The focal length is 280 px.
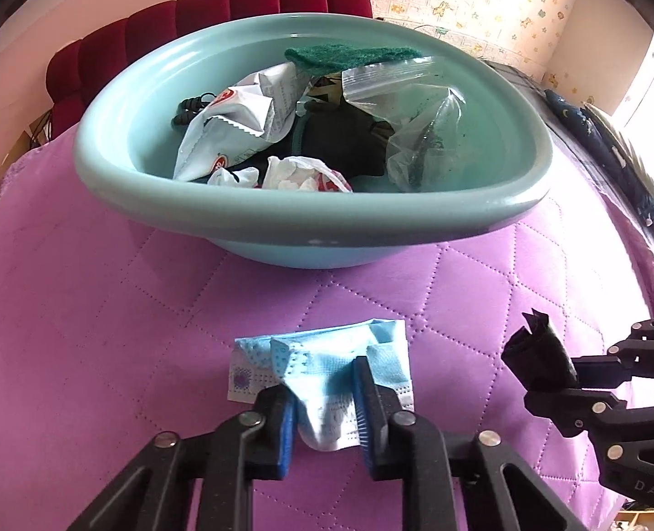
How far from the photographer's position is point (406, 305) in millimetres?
154

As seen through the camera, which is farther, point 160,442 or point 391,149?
point 391,149

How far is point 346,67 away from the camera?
0.431 ft

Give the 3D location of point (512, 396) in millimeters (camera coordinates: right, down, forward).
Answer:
(114, 76, 129)

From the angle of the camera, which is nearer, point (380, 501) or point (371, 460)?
point (371, 460)

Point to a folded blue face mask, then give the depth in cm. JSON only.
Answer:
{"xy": [324, 369], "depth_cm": 10.1}

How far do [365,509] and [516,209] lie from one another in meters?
0.15

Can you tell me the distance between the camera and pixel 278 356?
0.10 metres

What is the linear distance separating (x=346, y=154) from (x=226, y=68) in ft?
0.48

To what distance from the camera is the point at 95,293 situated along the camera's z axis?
13.8 cm

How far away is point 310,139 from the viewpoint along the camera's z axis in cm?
15.7

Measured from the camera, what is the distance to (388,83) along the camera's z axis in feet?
0.49

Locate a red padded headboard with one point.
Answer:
(237, 11)

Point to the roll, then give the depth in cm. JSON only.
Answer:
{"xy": [539, 356], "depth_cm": 8.7}

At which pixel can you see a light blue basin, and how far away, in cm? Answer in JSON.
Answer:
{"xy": [329, 210], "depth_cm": 5.8}

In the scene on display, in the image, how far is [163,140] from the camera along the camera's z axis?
0.528 feet

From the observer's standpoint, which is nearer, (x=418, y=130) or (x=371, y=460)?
(x=371, y=460)

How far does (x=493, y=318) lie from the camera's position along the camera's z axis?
0.15 m

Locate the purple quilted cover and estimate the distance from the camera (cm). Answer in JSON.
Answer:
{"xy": [101, 320], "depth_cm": 13.0}

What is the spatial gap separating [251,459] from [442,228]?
78 mm

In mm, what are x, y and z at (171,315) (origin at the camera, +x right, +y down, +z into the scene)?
(-88, 26, 139)
